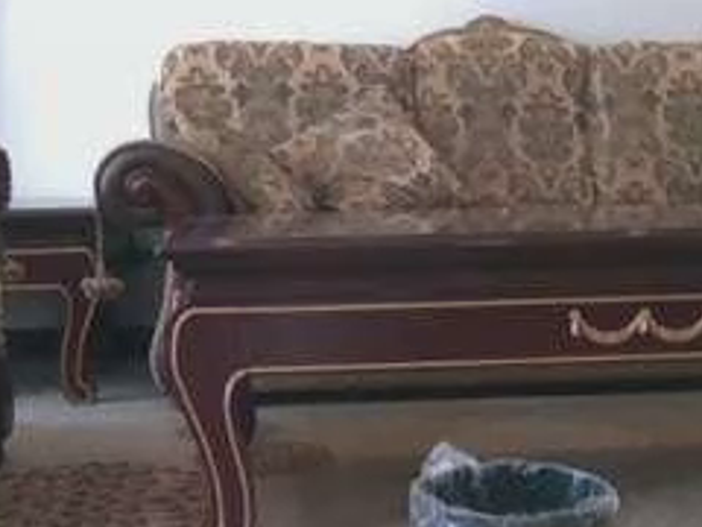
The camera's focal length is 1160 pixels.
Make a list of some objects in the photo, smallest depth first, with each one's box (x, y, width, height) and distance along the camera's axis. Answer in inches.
1. wooden side table: [3, 208, 120, 196], 114.1 in
2. patterned throw pillow: [214, 149, 99, 65], 115.7 in
3. patterned throw pillow: [269, 88, 190, 123], 126.1 in

